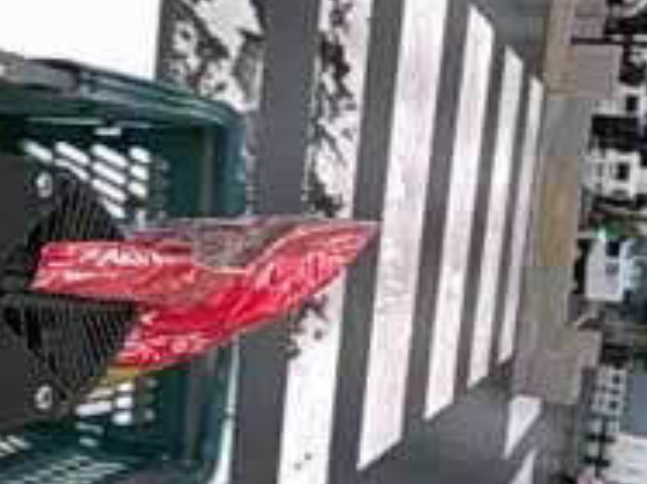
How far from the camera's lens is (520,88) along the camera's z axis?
5.28m

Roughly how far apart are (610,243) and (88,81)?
9092mm

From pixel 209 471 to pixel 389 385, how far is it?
10.264ft

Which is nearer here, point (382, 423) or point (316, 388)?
point (316, 388)

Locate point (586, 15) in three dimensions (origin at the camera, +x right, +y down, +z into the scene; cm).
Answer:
(220.9, -189.5, 626.8)

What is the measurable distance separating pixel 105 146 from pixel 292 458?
2315 mm

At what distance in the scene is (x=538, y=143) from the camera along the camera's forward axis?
20.077 feet

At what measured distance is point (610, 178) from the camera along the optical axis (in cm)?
853.5

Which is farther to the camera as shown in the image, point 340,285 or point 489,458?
point 489,458

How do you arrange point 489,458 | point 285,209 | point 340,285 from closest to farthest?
point 285,209 → point 340,285 → point 489,458

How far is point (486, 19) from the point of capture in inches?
165.00

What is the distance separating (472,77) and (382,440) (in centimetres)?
200.5

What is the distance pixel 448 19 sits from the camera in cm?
360.2

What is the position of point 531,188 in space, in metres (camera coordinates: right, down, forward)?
(1.688, -0.431, 6.025)

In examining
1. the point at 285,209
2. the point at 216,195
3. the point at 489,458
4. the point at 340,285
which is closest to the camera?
the point at 216,195

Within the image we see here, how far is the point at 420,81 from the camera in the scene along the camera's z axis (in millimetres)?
3336

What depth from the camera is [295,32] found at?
2302 mm

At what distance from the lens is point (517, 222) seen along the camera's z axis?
5.71m

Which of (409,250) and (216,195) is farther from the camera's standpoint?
(409,250)

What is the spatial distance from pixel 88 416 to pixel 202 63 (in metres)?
1.57

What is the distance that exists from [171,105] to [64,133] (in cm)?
9.2

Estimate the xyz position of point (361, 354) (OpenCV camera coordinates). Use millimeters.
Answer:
(162, 467, 3080)

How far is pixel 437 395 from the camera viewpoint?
423.4cm
